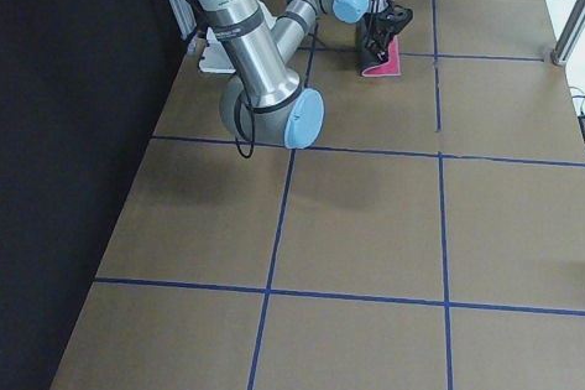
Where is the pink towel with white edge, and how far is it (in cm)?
(392, 67), 141.1 cm
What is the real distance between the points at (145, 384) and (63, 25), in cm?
76.4
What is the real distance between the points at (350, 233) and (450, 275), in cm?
25.3
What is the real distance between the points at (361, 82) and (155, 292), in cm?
80.3
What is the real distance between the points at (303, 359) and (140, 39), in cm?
102.3
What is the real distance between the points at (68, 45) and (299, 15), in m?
0.52
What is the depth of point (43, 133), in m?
0.95
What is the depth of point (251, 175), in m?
1.20
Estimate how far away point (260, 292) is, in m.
1.02
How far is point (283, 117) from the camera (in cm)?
84.0
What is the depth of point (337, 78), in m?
1.41
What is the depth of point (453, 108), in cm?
133.7
